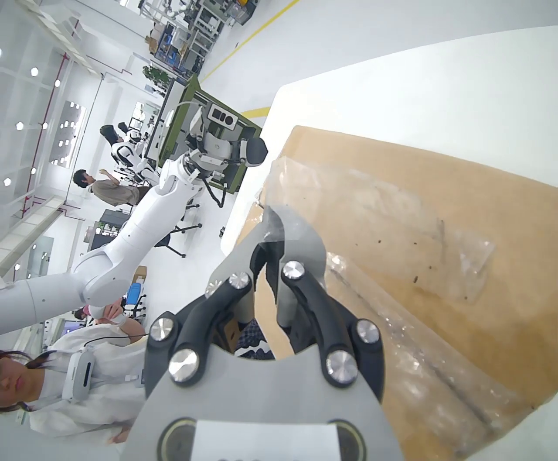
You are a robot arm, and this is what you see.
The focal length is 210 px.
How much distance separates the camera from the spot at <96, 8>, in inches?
143.6 inches.
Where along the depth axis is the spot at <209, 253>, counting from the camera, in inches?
85.3 inches.
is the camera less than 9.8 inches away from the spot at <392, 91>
Nope.
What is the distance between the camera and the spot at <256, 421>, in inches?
1.8 inches.
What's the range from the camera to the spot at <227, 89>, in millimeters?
3036 millimeters.
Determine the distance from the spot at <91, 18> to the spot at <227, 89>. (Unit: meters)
3.766 meters.
